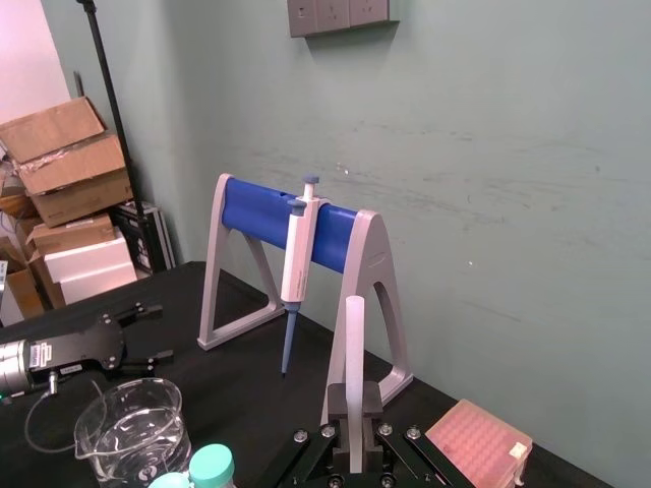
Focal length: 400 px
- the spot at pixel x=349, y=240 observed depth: 43.2 cm.
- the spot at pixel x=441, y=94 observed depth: 69.3 cm.
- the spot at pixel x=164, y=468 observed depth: 36.9 cm.
